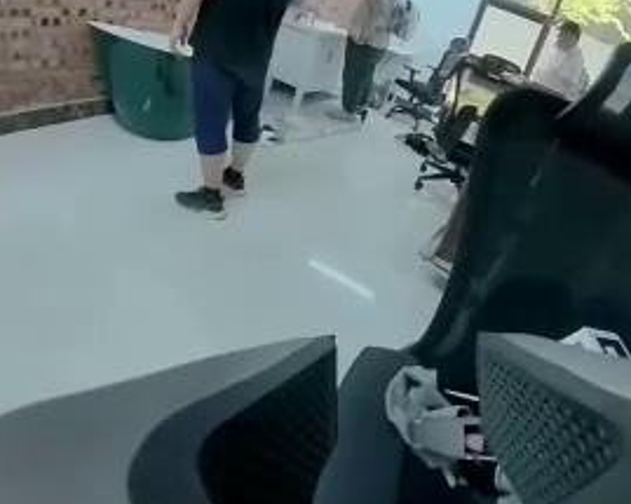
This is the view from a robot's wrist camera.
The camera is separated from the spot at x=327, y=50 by 114.9 in.
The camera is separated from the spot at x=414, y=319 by 59.8 in.
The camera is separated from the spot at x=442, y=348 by 22.2 in.
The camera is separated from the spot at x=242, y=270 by 61.1 in.
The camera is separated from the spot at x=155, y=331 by 49.6 in.
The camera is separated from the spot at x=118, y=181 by 70.1 in.
